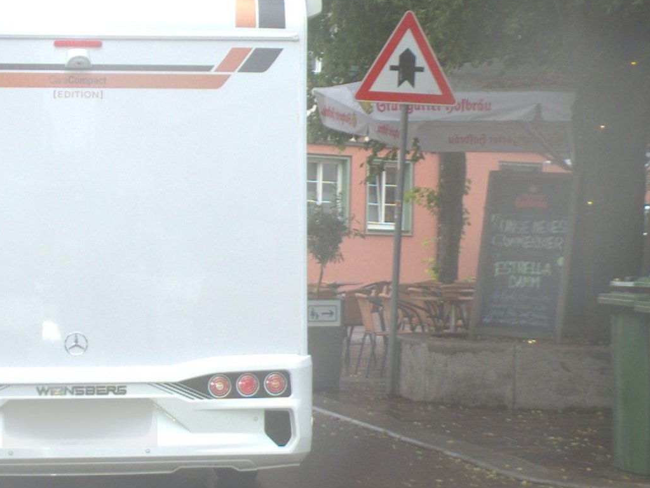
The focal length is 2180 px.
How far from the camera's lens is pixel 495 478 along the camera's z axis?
1226 cm

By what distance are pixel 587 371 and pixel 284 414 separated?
6.37m

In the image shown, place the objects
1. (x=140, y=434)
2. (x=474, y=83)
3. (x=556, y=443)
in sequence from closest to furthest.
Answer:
(x=140, y=434), (x=556, y=443), (x=474, y=83)

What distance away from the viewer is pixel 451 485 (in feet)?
39.8

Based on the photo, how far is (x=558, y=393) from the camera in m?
16.6

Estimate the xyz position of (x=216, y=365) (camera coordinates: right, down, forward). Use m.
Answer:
(-0.50, 0.56, 10.13)

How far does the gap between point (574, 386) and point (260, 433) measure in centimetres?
633

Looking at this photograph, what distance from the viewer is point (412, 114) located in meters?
19.0

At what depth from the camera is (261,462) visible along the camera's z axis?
1010 cm

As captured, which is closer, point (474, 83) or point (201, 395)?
point (201, 395)

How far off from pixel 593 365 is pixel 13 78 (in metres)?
7.20

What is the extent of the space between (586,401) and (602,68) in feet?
9.52

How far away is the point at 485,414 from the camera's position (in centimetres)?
1620

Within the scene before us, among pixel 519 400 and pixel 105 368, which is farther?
pixel 519 400

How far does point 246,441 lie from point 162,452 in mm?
402

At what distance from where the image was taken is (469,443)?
45.5ft

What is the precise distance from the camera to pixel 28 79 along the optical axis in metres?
9.96

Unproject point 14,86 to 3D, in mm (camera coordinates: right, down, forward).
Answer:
(-1421, -716, 9944)

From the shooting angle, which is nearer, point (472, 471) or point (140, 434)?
point (140, 434)

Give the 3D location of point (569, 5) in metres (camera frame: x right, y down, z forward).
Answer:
(2.11, -2.04, 18.79)

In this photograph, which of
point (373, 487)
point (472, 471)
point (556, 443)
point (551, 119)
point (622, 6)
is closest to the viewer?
point (373, 487)

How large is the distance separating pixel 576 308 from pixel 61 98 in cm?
738

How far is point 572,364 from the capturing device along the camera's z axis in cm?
1636
